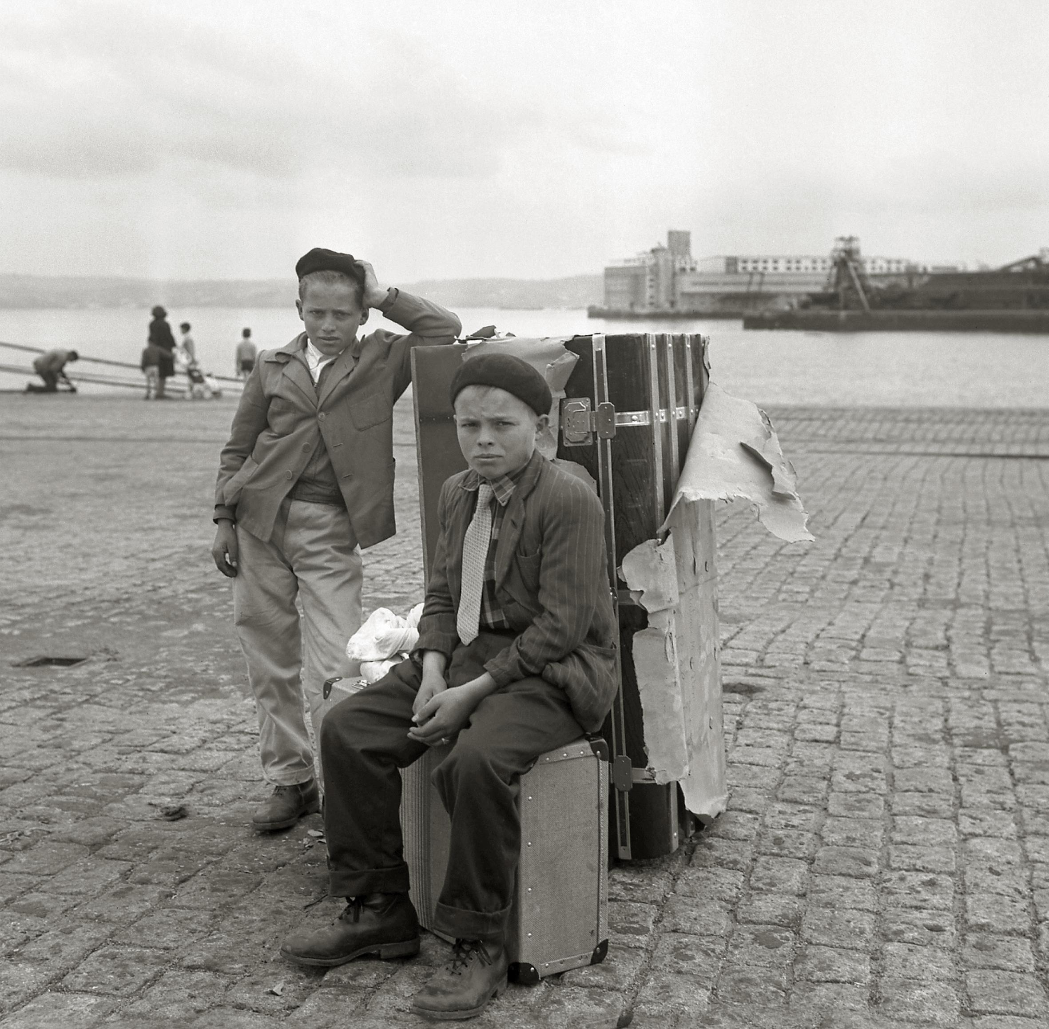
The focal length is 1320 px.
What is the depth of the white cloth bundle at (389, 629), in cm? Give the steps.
Edge pixels: (346, 644), (418, 636)
Actual span ≈ 20.9 cm
Span in pixels = √((418 − 346)² + (644 − 636)²) = 72 px
Distance from the camera = focal length × actual span ÷ span in pixels = 1320 × 20.9 ÷ 72 = 383.2 cm
